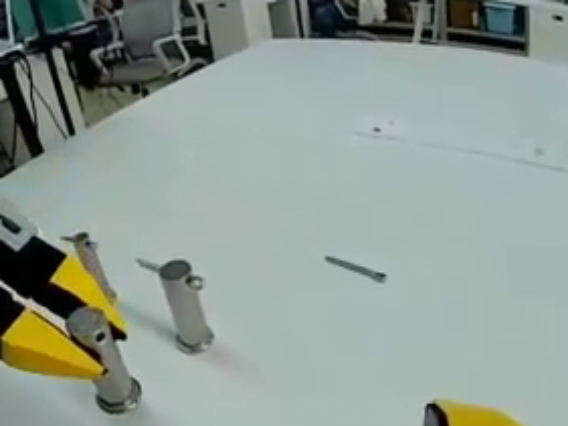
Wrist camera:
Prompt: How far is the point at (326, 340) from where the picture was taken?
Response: The camera sees the point at (326, 340) at a depth of 272 mm.

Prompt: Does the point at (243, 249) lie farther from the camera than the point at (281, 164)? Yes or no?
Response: no

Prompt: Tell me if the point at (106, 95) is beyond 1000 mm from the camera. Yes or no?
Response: yes

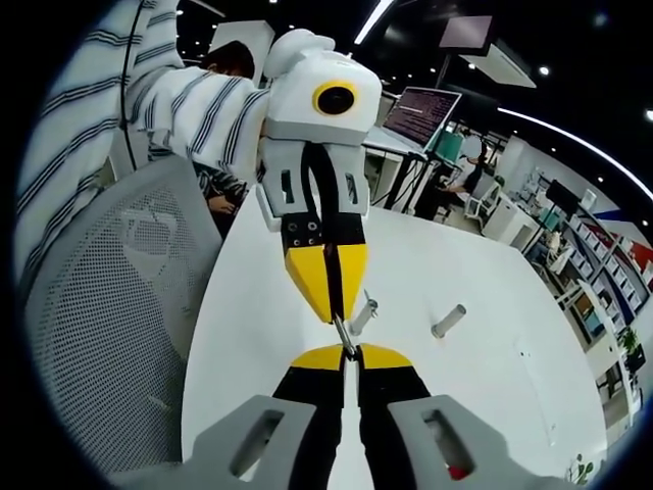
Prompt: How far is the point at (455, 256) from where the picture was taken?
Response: The camera sees the point at (455, 256) at a depth of 521 mm.

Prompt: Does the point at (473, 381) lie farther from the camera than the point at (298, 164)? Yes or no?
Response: yes

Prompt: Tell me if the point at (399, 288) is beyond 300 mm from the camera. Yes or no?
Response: yes

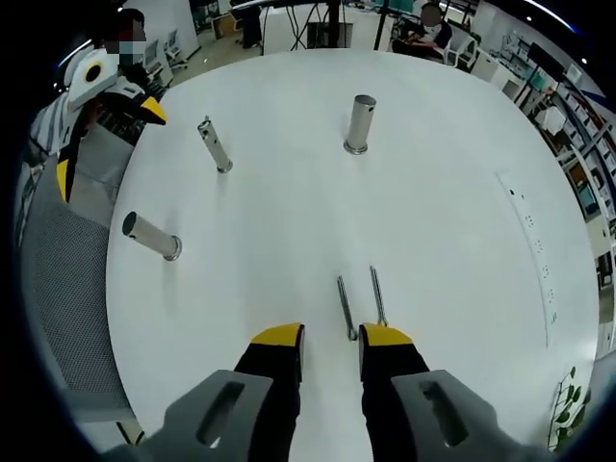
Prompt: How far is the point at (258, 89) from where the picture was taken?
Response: The camera sees the point at (258, 89) at a depth of 256 mm.

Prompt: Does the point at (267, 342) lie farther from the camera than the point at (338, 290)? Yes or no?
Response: no

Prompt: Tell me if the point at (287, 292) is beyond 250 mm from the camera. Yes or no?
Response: no

